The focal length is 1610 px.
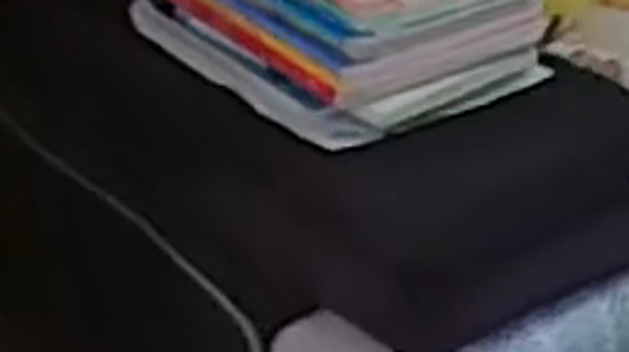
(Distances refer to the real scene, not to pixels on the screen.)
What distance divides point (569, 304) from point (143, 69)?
0.434 m

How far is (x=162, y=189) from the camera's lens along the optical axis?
4.774 feet

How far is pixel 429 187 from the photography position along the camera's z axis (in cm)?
129.0

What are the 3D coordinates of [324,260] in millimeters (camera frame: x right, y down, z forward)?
(8, 67, 1286)

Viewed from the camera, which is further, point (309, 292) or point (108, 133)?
point (108, 133)

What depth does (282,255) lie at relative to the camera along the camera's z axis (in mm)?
1329

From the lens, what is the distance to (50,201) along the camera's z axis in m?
1.555

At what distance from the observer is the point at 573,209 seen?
133.5 centimetres

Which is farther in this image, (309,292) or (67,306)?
(67,306)

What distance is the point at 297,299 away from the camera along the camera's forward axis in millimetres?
1324

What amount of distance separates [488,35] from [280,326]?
297 millimetres

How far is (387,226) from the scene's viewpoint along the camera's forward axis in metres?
1.266

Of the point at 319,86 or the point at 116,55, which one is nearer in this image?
the point at 319,86

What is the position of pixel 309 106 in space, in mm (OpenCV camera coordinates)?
(-4, -55, 1269)

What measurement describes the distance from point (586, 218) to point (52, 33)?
0.524 meters

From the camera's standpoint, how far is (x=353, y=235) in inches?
49.73

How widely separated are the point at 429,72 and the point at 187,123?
24.8cm

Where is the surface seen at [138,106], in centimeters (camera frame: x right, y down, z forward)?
(-15.6, -6.2, 146.0)

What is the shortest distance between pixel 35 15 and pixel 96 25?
65 mm

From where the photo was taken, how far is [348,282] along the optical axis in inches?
50.24

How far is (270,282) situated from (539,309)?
22.4 cm
